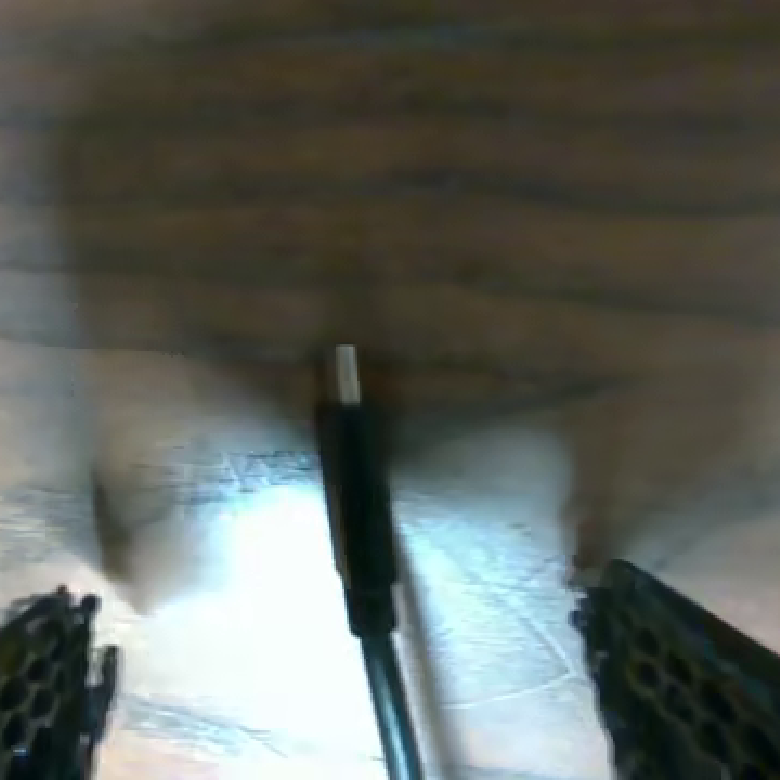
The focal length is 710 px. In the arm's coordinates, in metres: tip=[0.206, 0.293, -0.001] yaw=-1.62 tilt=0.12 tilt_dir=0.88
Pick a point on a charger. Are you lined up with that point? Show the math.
Charger: pixel (358, 510)
Where the gripper would land: (323, 592)
Gap right in the image ≈ 0.005 m
Gap up in the image ≈ 0.021 m
Image right, in the arm's axes = (cos(yaw), sin(yaw)) = (cos(-1.62), sin(-1.62)) = (-0.049, -0.999)
Image up, in the arm's axes = (-sin(yaw), cos(yaw)) = (0.999, -0.049)
Move = gap right · image right + gap up · image up = 0.005 · (-0.049, -0.999) + 0.021 · (0.999, -0.049) = (0.021, -0.006) m
Target = tip + move = (0.206, 0.293) + (0.021, -0.006) = (0.227, 0.287) m
Distance to move = √(0.021² + (-0.006)²) = 0.022 m
Lined up (within 0.02 m)? 0.022 ≥ 0.02, so no
